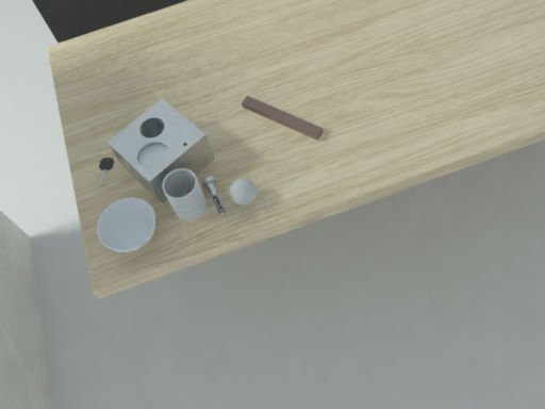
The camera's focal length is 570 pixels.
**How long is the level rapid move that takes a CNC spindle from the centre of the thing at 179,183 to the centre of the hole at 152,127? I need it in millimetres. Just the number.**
121

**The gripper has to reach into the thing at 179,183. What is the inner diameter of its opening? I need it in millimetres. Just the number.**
49

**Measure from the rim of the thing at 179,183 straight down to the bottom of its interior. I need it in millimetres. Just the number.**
68

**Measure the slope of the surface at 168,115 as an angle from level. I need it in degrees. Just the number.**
1

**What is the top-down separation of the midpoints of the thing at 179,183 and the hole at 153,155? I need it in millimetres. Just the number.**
72

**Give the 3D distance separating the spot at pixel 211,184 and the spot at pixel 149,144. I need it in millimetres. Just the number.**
116

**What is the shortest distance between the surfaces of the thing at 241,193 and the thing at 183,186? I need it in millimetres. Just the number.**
41

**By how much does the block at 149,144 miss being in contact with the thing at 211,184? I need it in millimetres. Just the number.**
27

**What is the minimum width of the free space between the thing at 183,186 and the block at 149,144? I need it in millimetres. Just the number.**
11

